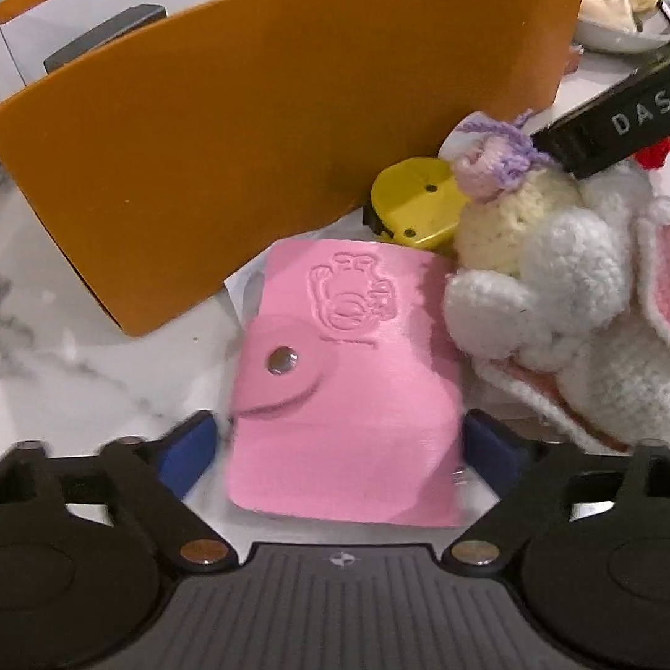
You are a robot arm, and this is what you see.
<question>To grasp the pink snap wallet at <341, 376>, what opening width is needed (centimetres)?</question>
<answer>Around 7 centimetres</answer>
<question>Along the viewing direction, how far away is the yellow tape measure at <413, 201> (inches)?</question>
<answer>Around 7 inches</answer>
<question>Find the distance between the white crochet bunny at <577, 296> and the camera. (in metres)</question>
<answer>Around 0.11 metres</answer>
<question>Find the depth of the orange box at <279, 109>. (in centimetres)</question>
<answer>Around 14 centimetres</answer>
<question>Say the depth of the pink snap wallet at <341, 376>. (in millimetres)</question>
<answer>Around 139 millimetres</answer>
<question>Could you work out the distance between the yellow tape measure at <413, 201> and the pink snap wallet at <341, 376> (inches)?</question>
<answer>Around 3 inches</answer>
